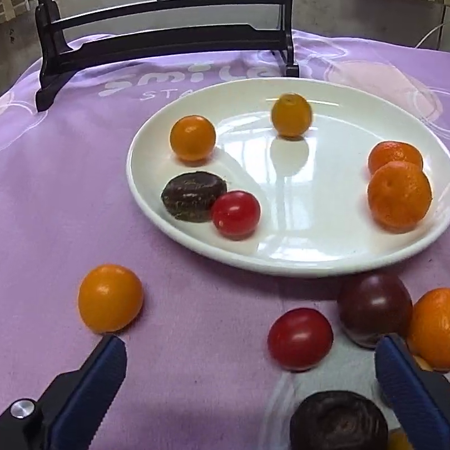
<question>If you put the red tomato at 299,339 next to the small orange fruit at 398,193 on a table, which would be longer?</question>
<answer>The small orange fruit.</answer>
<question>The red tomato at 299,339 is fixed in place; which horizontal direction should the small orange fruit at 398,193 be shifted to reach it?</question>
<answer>Left.</answer>
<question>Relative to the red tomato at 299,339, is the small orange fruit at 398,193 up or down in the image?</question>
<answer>Up.</answer>
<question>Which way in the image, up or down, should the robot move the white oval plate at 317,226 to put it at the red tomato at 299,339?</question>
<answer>Down.</answer>
